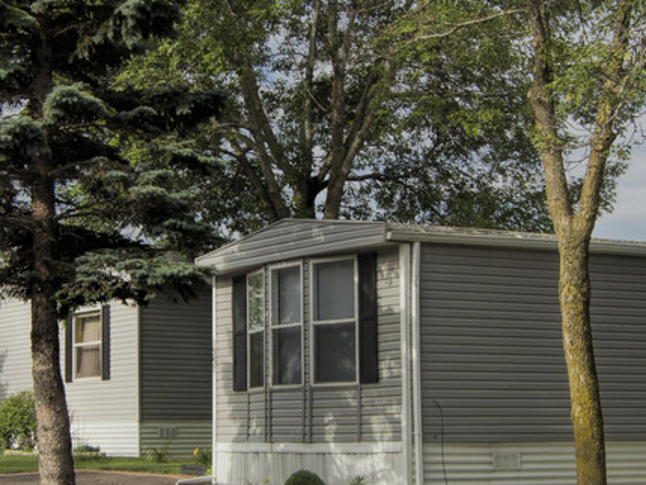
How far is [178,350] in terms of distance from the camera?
85.2 feet

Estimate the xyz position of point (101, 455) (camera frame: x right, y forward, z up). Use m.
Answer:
(-4.31, 26.15, -4.14)

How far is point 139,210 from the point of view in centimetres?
1532

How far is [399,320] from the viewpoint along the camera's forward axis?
16997 mm

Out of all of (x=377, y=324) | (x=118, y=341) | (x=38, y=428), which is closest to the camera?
(x=38, y=428)

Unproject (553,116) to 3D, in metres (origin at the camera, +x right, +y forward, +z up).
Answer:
(2.35, 14.28, 1.29)

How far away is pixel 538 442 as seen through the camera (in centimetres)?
1768

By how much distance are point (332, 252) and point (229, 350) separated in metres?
2.93

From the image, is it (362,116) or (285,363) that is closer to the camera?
(285,363)

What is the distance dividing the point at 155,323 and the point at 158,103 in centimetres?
1064

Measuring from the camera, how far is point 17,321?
1149 inches

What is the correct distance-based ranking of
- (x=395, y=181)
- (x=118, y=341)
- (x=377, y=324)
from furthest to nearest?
(x=395, y=181) → (x=118, y=341) → (x=377, y=324)

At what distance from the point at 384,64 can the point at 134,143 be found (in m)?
9.79

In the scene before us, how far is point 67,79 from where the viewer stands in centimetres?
1538

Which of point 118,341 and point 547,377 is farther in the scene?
point 118,341

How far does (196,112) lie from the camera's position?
1583 cm

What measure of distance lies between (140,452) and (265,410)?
24.1 ft

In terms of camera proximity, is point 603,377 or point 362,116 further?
point 362,116

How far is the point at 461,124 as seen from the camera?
90.1ft

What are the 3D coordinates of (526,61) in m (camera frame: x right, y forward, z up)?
(3.59, 24.72, 3.22)

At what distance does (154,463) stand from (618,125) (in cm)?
1261

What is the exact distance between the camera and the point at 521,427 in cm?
1753

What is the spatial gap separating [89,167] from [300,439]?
495 centimetres
